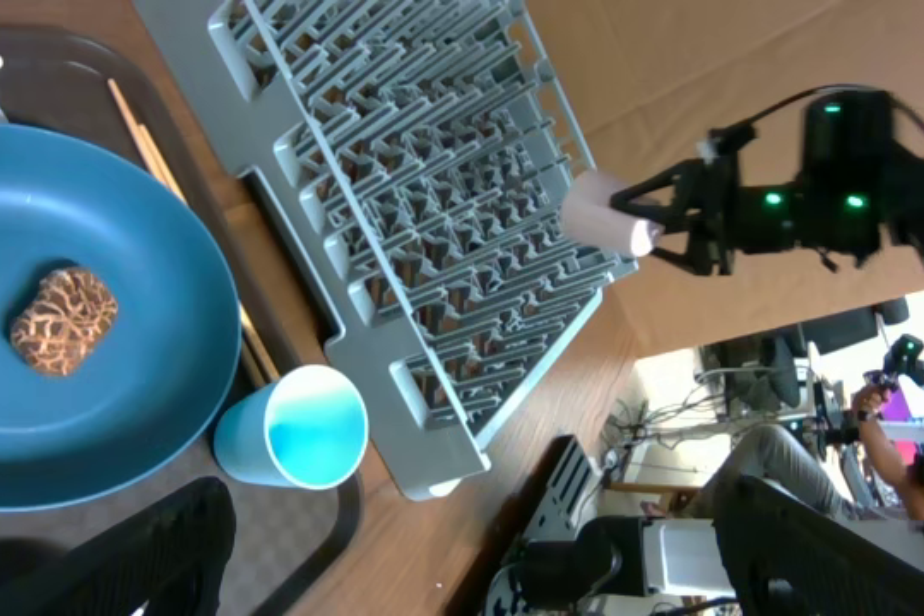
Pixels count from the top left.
Is the black tray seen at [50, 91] inside 100 cm of the manipulator's finger tips? True or false?
=> True.
